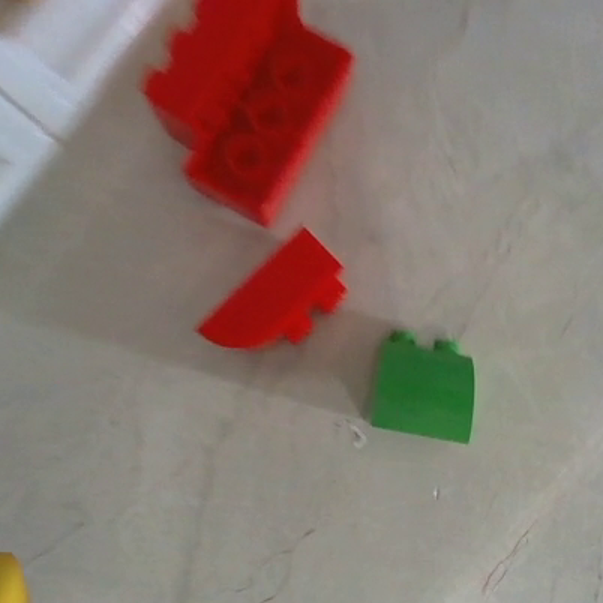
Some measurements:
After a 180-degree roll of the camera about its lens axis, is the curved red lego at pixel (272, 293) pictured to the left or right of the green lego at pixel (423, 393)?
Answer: right
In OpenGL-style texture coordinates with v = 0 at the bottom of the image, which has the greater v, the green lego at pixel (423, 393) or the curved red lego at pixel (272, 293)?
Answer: the curved red lego
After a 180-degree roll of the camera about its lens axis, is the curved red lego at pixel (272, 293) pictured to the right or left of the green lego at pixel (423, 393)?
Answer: right
